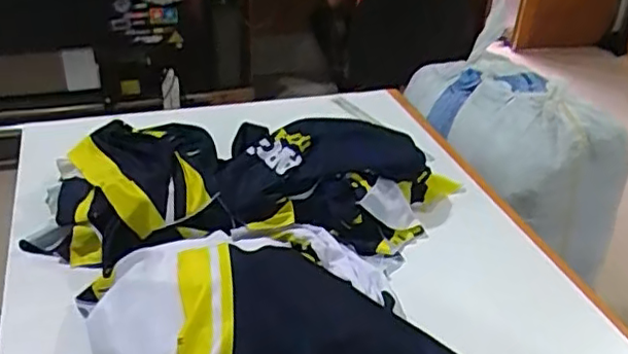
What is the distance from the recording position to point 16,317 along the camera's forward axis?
89.1cm

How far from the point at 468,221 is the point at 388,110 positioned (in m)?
0.421

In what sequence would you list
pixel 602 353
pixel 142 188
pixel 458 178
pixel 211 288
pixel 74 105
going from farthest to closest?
pixel 74 105 → pixel 458 178 → pixel 142 188 → pixel 602 353 → pixel 211 288

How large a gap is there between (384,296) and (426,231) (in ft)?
0.627

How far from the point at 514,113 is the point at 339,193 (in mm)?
410

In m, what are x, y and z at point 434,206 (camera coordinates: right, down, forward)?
(0.195, 0.047, 1.025)

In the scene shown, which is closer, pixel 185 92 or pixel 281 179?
pixel 281 179

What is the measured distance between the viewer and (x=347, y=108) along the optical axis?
1.371 meters

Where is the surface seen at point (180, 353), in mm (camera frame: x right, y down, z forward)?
(-138, 183, 660)

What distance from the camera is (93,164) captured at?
102.0 cm

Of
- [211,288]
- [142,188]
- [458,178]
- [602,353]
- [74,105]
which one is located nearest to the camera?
[211,288]

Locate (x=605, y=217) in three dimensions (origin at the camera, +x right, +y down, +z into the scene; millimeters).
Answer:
(546, 76, 1191)

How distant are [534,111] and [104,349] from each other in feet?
2.646

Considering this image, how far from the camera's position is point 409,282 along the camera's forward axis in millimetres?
896

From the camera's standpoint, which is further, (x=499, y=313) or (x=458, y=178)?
(x=458, y=178)

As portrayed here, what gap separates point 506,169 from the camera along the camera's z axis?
3.630 ft

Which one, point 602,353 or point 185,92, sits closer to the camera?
point 602,353

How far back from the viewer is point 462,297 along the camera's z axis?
0.902 meters

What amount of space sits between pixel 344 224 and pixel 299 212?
6.8 cm

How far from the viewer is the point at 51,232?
3.138 feet

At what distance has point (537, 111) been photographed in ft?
3.683

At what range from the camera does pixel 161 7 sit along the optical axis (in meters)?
1.844

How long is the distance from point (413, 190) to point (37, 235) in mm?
582
